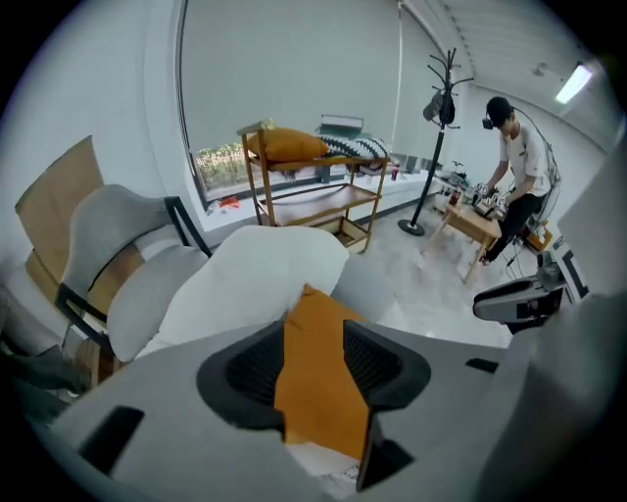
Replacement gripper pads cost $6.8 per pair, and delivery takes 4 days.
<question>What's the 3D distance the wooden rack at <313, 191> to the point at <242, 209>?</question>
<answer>Around 0.431 m, point to point.</answer>
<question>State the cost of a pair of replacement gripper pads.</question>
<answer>$6.8 per pair</answer>
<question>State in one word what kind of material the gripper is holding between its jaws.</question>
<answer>Fabric</answer>
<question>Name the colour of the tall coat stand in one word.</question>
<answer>Black</answer>
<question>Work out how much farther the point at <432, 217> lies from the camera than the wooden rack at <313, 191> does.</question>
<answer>Roughly 0.751 m.</answer>
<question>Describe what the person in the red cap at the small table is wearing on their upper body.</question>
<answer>The person's cap is black, not red, and they are wearing a white T-shirt.</answer>
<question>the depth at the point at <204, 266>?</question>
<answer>The depth is 0.378 m.</answer>
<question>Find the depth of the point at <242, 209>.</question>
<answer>Roughly 0.788 m from the viewpoint.</answer>
